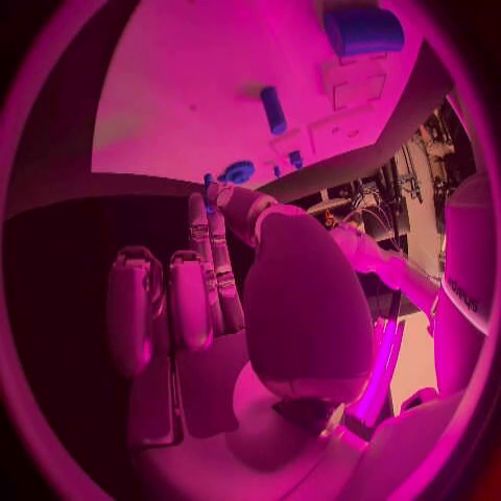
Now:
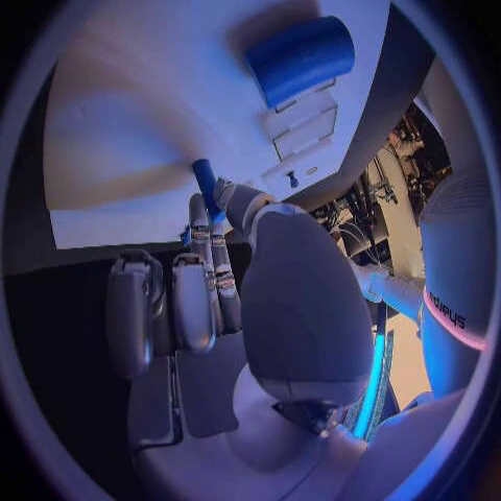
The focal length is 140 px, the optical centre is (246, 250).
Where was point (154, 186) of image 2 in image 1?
[218, 105]
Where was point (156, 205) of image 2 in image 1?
[211, 128]
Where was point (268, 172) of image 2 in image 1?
[318, 123]
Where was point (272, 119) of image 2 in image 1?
[335, 70]
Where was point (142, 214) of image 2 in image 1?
[194, 137]
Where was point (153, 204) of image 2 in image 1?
[210, 126]
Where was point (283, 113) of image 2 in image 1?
[345, 67]
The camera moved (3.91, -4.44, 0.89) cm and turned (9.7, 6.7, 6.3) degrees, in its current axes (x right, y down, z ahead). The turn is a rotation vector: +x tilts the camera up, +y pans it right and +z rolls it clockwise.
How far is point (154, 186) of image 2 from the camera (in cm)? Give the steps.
Match in image 1: (218, 105)
Lens distortion: too large to triangulate
Estimated depth ~ 12.2 cm
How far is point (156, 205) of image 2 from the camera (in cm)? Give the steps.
Match in image 1: (211, 128)
Lens distortion: too large to triangulate
Estimated depth ~ 14.9 cm
